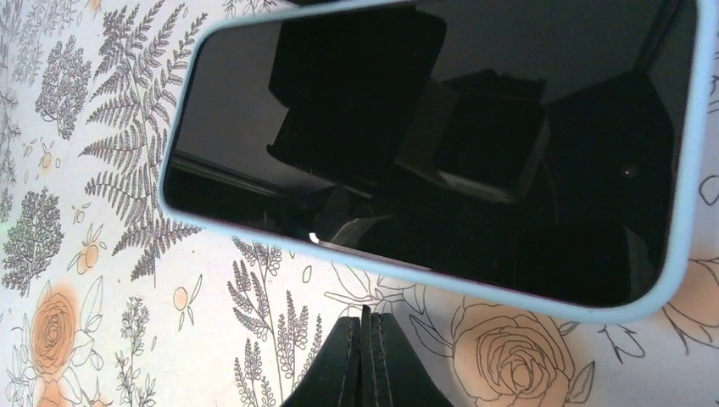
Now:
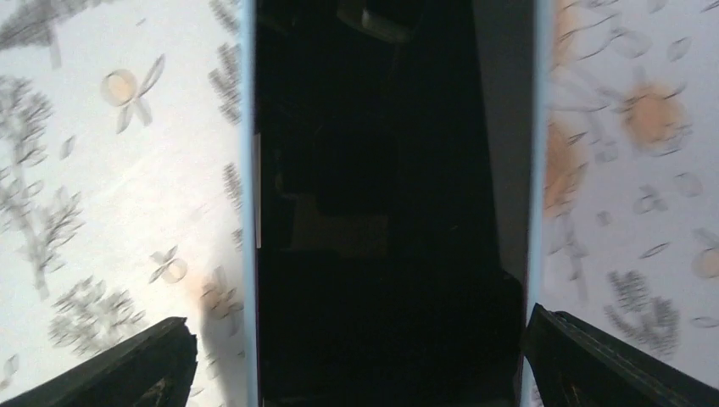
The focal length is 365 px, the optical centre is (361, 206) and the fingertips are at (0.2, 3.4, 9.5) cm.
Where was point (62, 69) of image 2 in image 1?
[156, 289]
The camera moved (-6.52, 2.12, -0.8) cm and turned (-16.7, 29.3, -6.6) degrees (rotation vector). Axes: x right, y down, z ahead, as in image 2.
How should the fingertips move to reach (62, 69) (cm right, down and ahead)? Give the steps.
Same point in image 1: (156, 289)
Lens distortion: small
With the camera's turn undone = (156, 289) rotated by (16.7, -29.3, 6.6) degrees = (-235, 142)
Parallax in x = -235 - 62 = -297 px
Pixels from centre = -235 - 361 = -596 px
Depth = (focal length × move right - pixels from centre × move ahead) / parallax = (365 × (-6.52) - (-596) × (-0.8)) / (-297) = (-2379.8 - 476.8) / (-297) = -2856.6 / (-297) = 9.6 cm
Right of the camera = (x - centre x) × depth / focal length = (62 - 361) × 9.6 / 365 = -7.9 cm
Down from the camera = (y - centre y) × depth / focal length = (69 - 206) × 9.6 / 365 = -3.6 cm
Offset = (right, down, depth) - fingertips = (-7.9, -3.6, 9.6) - (0.2, 3.4, 9.5) = (-8.1, -7.0, 0.1) cm
Between the fingers? no
